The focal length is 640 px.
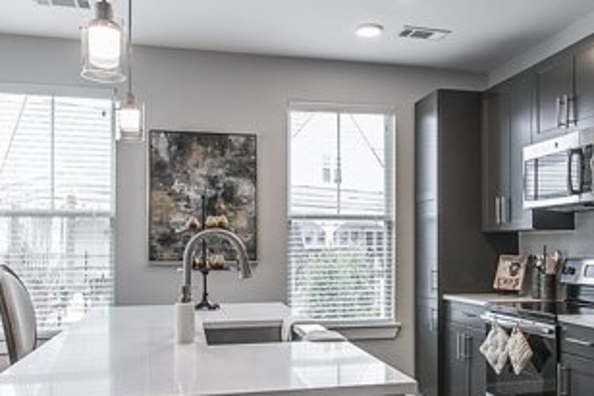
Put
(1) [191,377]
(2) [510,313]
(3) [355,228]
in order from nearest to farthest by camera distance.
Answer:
(1) [191,377], (2) [510,313], (3) [355,228]

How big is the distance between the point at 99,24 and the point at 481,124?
11.1ft

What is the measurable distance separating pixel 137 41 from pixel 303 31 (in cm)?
123

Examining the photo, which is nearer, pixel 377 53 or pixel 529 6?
pixel 529 6

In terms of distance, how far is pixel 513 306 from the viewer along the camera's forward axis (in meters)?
3.79

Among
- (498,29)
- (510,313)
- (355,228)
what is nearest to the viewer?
(510,313)

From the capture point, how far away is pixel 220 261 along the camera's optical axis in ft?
11.8

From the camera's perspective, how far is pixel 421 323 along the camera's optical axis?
5.08 m

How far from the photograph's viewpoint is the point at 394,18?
168 inches

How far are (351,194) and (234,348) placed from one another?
3203 mm

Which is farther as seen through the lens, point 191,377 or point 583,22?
point 583,22

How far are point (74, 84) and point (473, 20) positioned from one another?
2.86 meters

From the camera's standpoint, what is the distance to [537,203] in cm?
400

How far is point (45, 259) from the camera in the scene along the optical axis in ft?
15.6

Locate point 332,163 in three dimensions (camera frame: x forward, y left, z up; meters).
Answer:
(5.20, -0.30, 0.28)

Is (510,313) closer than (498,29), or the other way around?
(510,313)

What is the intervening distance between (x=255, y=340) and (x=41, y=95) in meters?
2.72

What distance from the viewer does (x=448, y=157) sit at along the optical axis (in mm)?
4831

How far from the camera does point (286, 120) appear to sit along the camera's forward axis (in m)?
5.12

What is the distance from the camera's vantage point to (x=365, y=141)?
527 centimetres

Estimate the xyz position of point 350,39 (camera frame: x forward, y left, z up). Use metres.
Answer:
(4.72, -0.39, 1.14)

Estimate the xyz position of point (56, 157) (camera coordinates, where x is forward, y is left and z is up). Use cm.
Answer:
(482, 172, 28)

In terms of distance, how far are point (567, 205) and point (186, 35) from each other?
284 cm
